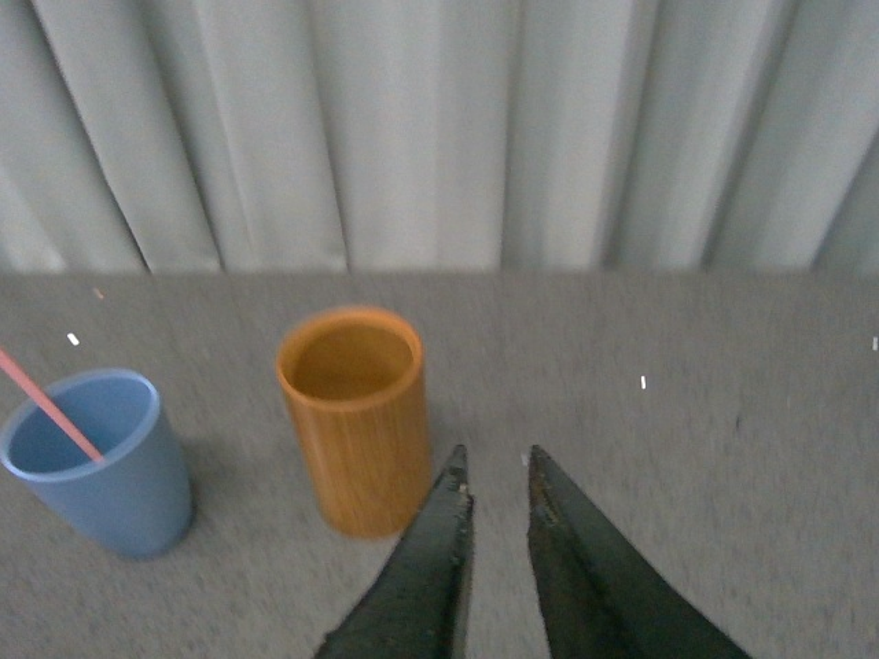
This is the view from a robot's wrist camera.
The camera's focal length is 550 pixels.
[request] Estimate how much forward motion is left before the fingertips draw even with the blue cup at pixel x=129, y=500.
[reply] 14.0 centimeters
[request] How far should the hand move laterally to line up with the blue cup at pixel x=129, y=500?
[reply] 18.2 centimeters left
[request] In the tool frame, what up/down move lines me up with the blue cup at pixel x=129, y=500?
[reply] 16.1 centimeters down
